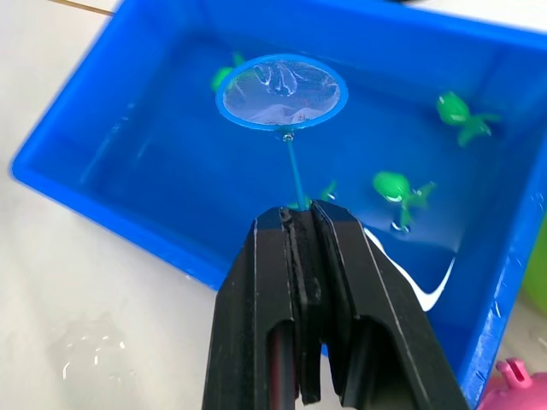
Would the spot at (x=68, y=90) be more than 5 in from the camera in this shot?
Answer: yep
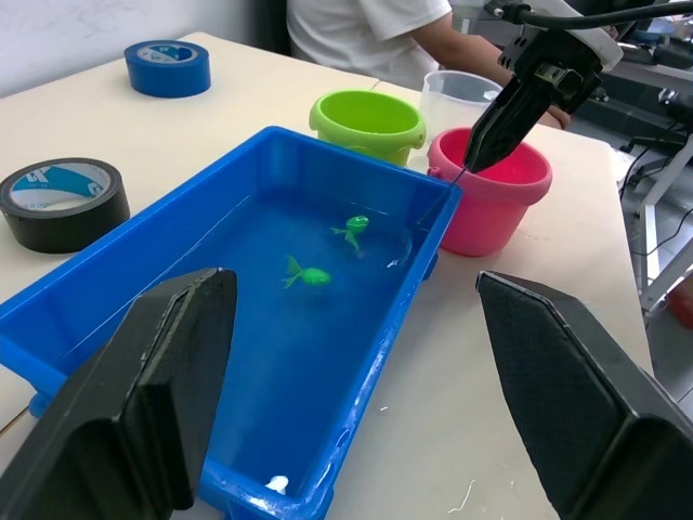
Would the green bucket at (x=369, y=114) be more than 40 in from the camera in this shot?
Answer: nope
